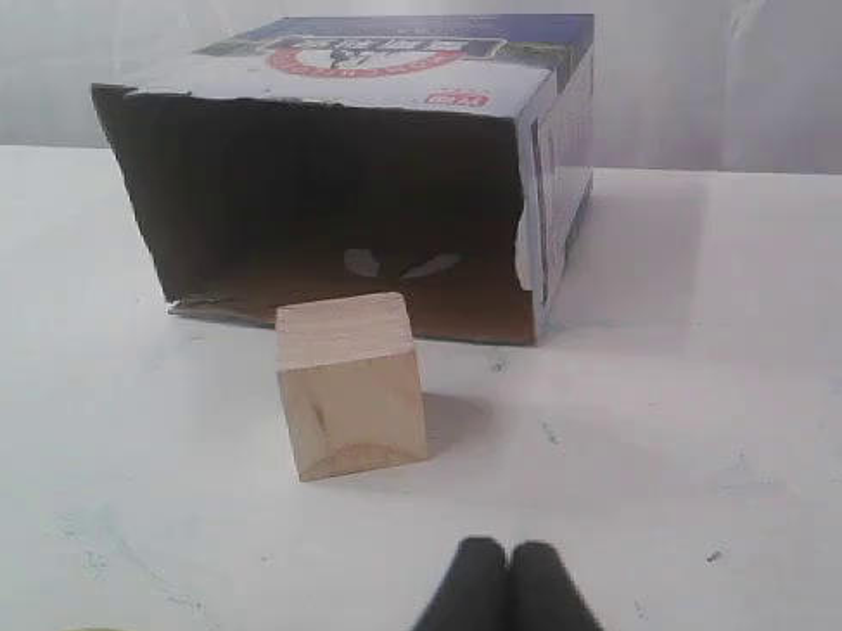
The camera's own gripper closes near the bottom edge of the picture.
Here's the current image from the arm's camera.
(1) Side offset from my fingertips to the wooden cube at (350, 388)? [cm] Format: JSON Positive means right.
Solution: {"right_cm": -6.6}
(2) After going 50 centimetres forward, am I still short of the wooden cube at (350, 388)? Format: JSON
Solution: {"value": false}
